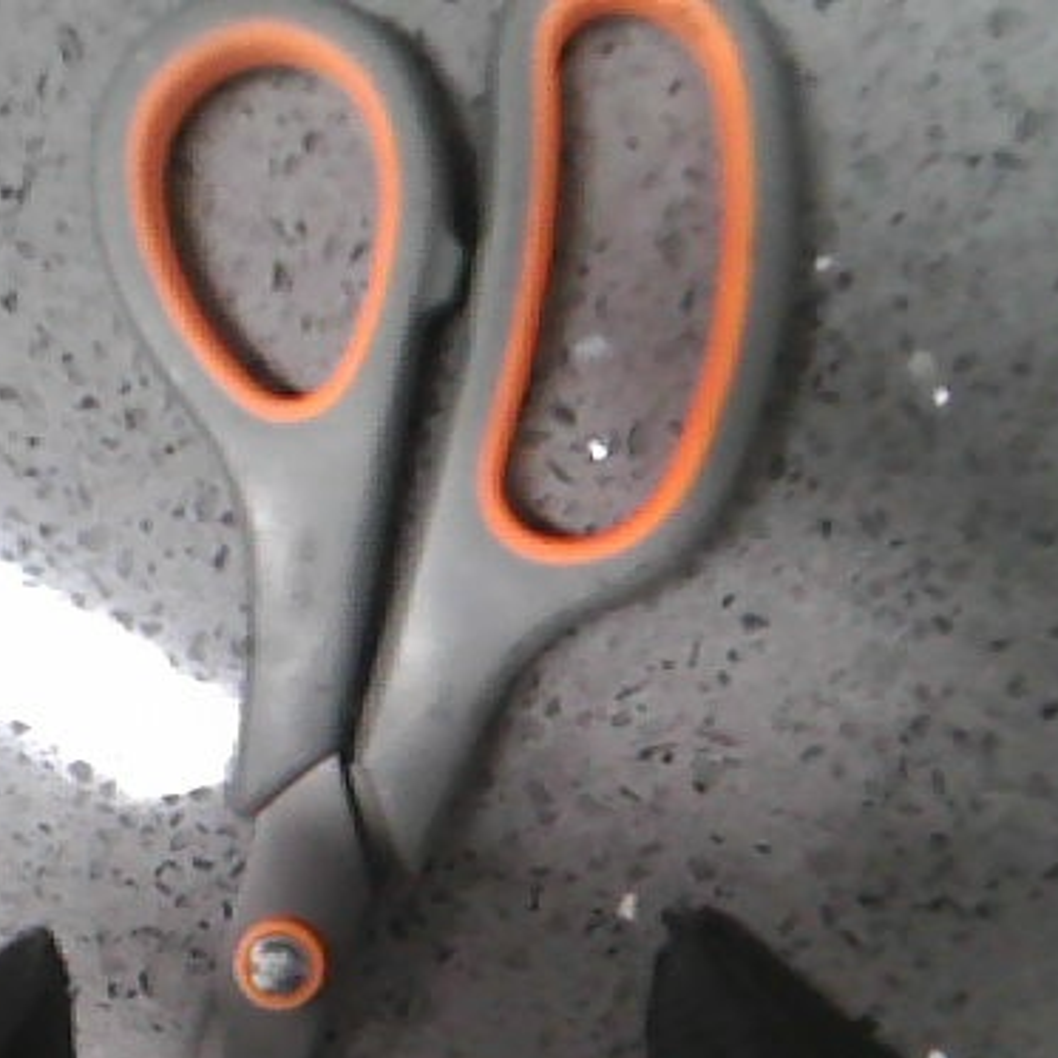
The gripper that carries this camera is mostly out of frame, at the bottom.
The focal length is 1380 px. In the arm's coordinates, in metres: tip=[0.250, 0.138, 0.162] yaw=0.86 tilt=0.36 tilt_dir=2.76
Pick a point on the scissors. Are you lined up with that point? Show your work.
Scissors: pixel (378, 682)
Going straight down, the gripper lands at: (427, 902)
Gap right in the picture ~ -0.004 m
Gap up in the picture ~ 0.027 m
Picture right, in the arm's axes = (cos(yaw), sin(yaw)) = (cos(0.86), sin(0.86)) = (0.652, 0.758)
Picture up, in the arm's axes = (-sin(yaw), cos(yaw)) = (-0.758, 0.652)
Move = gap right * picture right + gap up * picture up = -0.004 * (0.652, 0.758) + 0.027 * (-0.758, 0.652) = (-0.023, 0.015) m
Target = tip + move = (0.250, 0.138) + (-0.023, 0.015) = (0.227, 0.153) m
Distance to move = sqrt((-0.023)**2 + 0.015**2) = 0.027 m
Lined up (within 0.02 m)? 0.027 >= 0.02, so no
